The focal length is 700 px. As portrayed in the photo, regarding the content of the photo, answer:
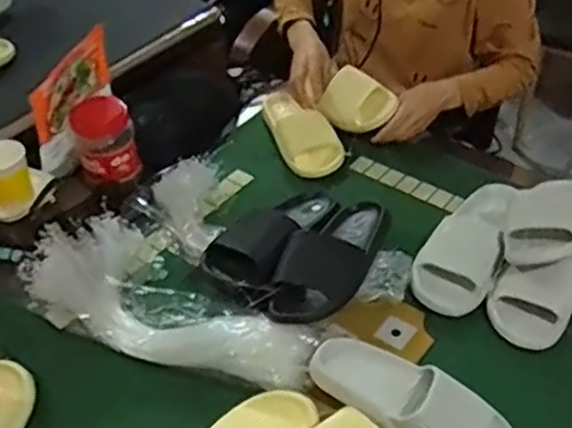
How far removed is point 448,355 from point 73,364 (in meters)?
0.480

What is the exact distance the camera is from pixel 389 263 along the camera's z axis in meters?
0.930

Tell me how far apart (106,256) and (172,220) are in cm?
10.3

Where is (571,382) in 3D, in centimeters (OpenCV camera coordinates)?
(34.3, 20.2, 81.2)

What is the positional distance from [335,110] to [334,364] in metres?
0.540

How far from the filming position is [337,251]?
91.0 centimetres

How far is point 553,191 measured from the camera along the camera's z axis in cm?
94.5

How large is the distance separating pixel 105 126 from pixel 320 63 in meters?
0.382

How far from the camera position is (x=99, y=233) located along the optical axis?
0.984 m

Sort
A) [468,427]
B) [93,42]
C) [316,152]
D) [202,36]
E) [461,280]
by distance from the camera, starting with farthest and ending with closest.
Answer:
[202,36]
[316,152]
[93,42]
[461,280]
[468,427]

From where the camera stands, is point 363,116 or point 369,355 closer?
point 369,355

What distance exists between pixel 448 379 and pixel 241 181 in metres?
0.486

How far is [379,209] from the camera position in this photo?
0.996 meters

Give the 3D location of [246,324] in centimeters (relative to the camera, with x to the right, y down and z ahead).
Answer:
(-4.8, 13.7, 86.9)

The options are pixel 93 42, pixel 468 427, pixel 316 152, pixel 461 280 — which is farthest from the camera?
pixel 316 152

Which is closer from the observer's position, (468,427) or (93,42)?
(468,427)

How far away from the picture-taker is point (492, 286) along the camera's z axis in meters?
0.902

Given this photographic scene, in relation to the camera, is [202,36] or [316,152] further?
[202,36]

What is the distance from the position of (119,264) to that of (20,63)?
429 mm

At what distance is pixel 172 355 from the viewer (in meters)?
0.863

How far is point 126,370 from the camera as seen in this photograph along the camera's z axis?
912mm

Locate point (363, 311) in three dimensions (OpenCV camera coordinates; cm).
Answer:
(10.1, 12.7, 90.2)

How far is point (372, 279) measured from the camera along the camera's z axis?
910 mm
